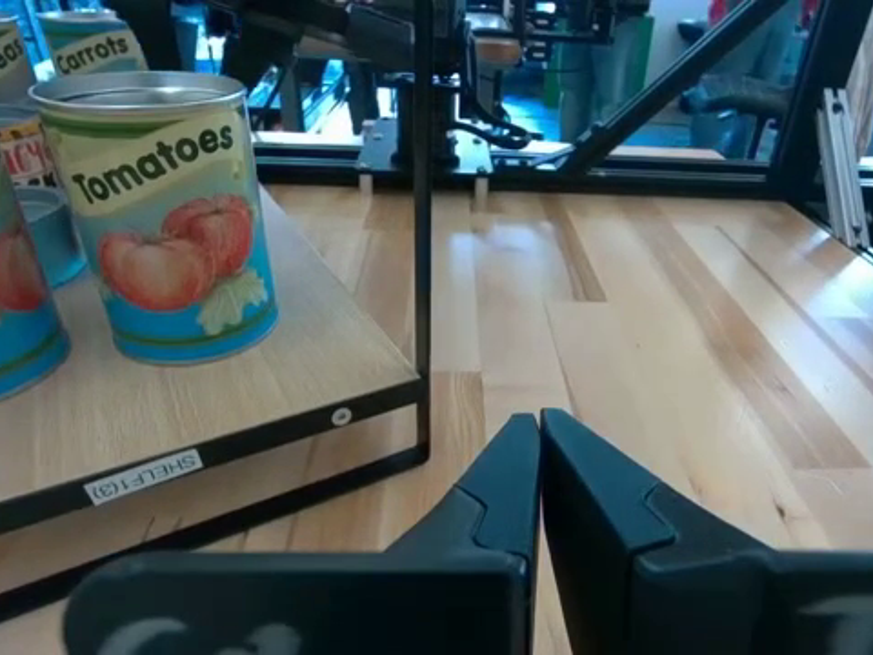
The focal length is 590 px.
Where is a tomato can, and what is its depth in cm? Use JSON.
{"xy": [166, 208], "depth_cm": 20.1}
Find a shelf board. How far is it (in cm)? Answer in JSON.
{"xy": [131, 419], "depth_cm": 20.6}
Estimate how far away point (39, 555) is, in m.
0.208
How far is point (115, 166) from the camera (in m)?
0.191
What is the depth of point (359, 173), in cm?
53.8
